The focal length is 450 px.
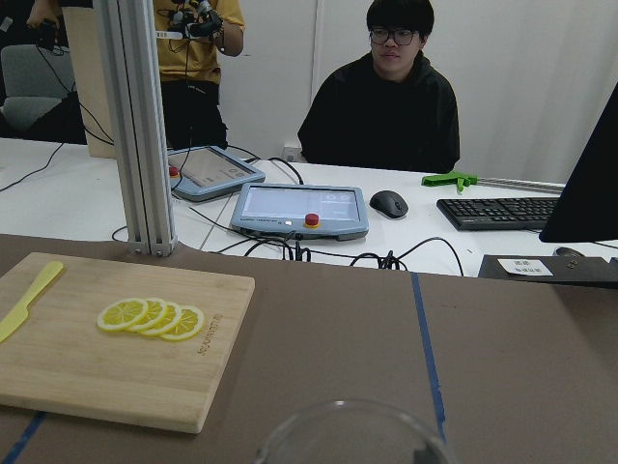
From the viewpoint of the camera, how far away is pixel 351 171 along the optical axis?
1.31 metres

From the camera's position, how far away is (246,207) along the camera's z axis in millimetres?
1010

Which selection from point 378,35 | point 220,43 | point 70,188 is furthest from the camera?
point 220,43

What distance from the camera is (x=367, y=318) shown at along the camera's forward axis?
1.930ft

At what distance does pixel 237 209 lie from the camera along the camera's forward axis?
3.285 ft

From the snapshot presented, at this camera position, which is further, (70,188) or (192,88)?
(192,88)

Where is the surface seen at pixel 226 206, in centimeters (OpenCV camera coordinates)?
(-20.2, -5.8, 107.5)

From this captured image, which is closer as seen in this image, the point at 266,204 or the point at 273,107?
the point at 266,204

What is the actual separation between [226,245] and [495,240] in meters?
0.60

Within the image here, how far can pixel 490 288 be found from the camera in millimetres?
661

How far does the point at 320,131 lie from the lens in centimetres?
160.6

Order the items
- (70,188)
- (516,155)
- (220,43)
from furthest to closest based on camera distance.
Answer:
(516,155) → (220,43) → (70,188)

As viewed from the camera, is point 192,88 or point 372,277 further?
point 192,88

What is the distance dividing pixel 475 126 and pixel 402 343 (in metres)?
2.24

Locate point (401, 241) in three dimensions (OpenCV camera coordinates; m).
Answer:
(0.199, 0.023, 0.976)

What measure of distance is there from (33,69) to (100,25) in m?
2.06

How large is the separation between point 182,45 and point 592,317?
57.48 inches

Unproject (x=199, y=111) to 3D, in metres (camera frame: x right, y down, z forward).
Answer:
(-0.373, -0.400, 1.503)

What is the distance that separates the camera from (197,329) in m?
0.52

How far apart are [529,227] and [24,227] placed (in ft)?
3.70

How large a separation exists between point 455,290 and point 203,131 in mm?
1070

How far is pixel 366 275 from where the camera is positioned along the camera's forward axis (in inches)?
26.50

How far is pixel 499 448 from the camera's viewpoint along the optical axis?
0.43 m
